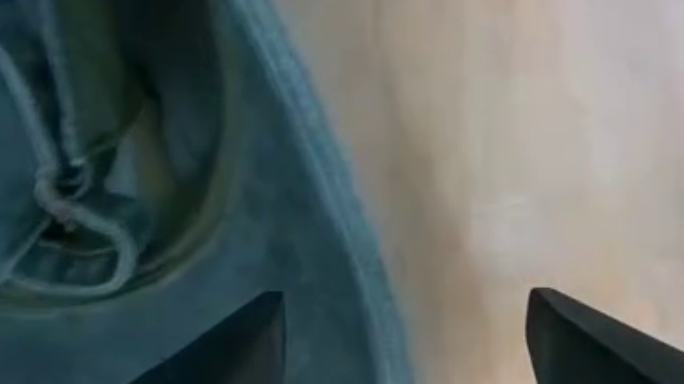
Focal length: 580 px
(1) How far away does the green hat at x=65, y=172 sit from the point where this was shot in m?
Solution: 0.182 metres
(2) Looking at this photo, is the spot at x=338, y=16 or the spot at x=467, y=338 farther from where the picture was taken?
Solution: the spot at x=338, y=16
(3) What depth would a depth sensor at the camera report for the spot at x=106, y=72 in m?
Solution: 0.176 metres
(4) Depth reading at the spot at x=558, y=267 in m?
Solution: 0.138 metres
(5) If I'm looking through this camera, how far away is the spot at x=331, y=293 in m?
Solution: 0.157 metres
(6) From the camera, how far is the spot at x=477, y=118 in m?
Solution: 0.149 metres
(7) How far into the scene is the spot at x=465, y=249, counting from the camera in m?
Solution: 0.148 metres
